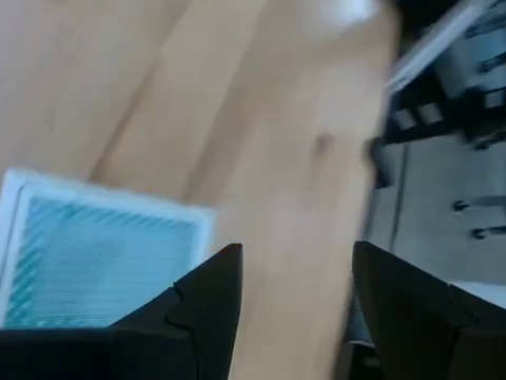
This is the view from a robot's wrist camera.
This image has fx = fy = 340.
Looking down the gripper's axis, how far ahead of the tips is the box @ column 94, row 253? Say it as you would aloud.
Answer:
Two centimetres.
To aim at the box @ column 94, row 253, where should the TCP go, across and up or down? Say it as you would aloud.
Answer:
Left: eight centimetres, then down: one centimetre.
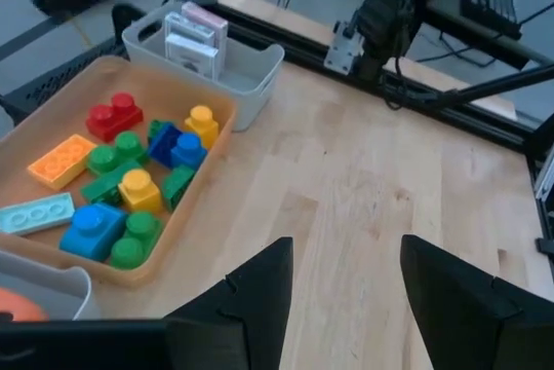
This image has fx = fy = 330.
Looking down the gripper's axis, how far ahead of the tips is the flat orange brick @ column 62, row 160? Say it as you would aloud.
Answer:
Twenty-six centimetres.
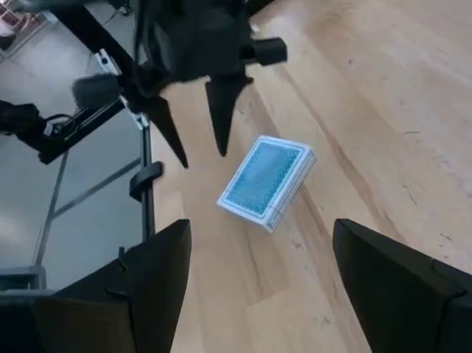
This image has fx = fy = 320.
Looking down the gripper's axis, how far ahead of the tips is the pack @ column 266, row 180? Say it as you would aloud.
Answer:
Nineteen centimetres.
